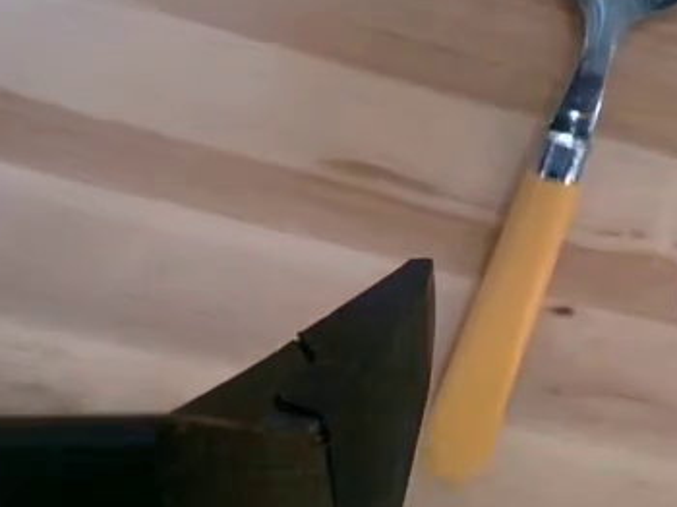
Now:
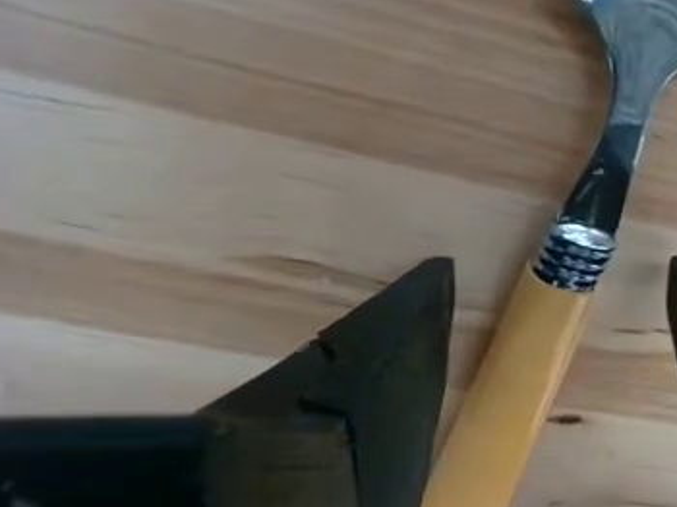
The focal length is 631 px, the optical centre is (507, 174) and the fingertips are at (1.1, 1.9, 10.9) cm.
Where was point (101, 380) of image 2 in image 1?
[229, 261]
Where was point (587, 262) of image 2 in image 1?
[571, 162]
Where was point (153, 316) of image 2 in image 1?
[270, 209]
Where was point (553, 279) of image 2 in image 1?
[546, 176]
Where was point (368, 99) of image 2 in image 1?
[416, 42]
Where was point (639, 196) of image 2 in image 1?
[609, 118]
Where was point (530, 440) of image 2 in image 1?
[524, 340]
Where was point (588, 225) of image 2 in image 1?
[571, 134]
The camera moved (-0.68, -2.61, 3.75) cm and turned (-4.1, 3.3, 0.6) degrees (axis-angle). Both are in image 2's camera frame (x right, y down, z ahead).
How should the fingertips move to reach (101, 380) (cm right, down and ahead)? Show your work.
Match in image 1: (229, 261)
Lens distortion: small
With the camera's turn undone = (229, 261) rotated by (4.1, -3.3, -0.6) degrees = (187, 220)
Disparity in y = 220 - 380 = -160 px
Pixels from centre = 220 - 174 = 46 px
Depth = (focal length × move down - pixels from centre × move ahead) / disparity = (631 × (-2.61) - 46 × 3.75) / (-160) = (-1646.91 - 172.5) / (-160) = -1819.41 / (-160) = 11.4 cm
Right of the camera = (x - centre x) × depth / focal length = (101 - 507) × 11.4 / 631 = -7.3 cm
Down from the camera = (y - centre y) × depth / focal length = (380 - 174) × 11.4 / 631 = 3.7 cm
Offset = (right, down, depth) - fingertips = (-7.3, 3.7, 11.4) - (1.1, 1.9, 10.9) = (-8.4, 1.8, 0.5) cm
Between the fingers? no
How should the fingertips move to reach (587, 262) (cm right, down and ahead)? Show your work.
Match in image 1: (571, 162)
Lens distortion: small
With the camera's turn undone = (571, 162) rotated by (4.1, -3.3, -0.6) degrees = (534, 116)
Disparity in y = 116 - 262 = -146 px
Pixels from centre = 116 - 174 = -58 px
Depth = (focal length × move down - pixels from centre × move ahead) / disparity = (631 × (-2.61) - (-58) × 3.75) / (-146) = (-1646.91 - (-217.5)) / (-146) = -1429.41 / (-146) = 9.8 cm
Right of the camera = (x - centre x) × depth / focal length = (587 - 507) × 9.8 / 631 = 1.2 cm
Down from the camera = (y - centre y) × depth / focal length = (262 - 174) × 9.8 / 631 = 1.4 cm
Offset = (right, down, depth) - fingertips = (1.2, 1.4, 9.8) - (1.1, 1.9, 10.9) = (0.1, -0.5, -1.1) cm
Between the fingers? yes
